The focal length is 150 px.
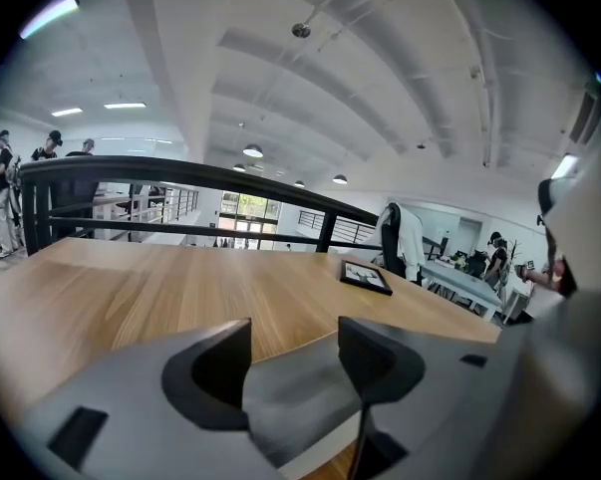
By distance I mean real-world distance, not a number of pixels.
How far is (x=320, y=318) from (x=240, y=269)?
0.214 meters

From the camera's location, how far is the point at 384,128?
3.203 m

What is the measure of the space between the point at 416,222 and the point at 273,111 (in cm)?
432.7

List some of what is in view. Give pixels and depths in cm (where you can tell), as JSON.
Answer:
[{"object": "dark railing", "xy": [176, 178], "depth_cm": 39.2}, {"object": "grey case", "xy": [298, 388]}]

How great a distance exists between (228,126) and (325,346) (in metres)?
5.717

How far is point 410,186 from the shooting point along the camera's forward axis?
13.151ft

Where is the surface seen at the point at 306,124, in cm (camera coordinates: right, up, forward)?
(18.9, 329.1, 371.6)

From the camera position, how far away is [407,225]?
0.760 m

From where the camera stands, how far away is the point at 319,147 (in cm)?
476.8

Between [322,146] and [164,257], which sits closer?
[164,257]

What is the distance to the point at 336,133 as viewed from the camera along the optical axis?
3910 mm

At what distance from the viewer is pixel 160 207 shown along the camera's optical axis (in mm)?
2089

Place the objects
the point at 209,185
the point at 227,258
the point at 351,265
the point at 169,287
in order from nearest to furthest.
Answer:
the point at 169,287 → the point at 227,258 → the point at 209,185 → the point at 351,265

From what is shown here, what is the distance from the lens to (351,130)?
366.0 cm

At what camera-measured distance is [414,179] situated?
152.82 inches

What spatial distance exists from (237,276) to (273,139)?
554.7 cm

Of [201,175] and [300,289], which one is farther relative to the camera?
[201,175]

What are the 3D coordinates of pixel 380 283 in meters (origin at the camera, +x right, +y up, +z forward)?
(0.243, -0.130, 0.418)
